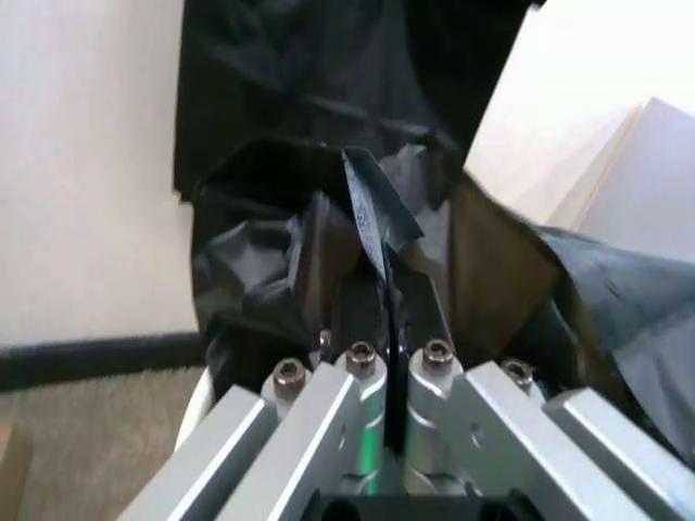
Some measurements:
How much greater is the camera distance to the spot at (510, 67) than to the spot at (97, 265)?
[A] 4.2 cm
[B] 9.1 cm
B
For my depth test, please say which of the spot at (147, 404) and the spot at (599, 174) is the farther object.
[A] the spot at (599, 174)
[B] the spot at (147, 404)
A
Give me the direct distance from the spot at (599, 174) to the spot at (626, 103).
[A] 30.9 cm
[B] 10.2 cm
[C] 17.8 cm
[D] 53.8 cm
B
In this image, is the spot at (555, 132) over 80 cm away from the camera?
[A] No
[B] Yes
A
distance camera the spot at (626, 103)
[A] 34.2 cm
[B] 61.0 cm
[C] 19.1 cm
B
